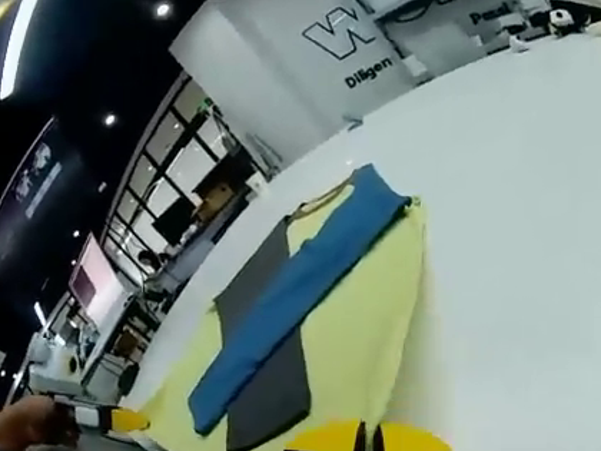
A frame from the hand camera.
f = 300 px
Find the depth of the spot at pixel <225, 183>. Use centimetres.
280.0 cm
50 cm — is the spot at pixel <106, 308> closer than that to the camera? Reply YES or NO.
NO
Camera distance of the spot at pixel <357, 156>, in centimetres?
65.0 cm
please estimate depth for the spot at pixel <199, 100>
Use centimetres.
367.0 cm
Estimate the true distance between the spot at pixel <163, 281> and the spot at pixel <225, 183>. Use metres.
1.247 m
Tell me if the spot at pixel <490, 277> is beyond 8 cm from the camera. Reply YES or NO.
YES
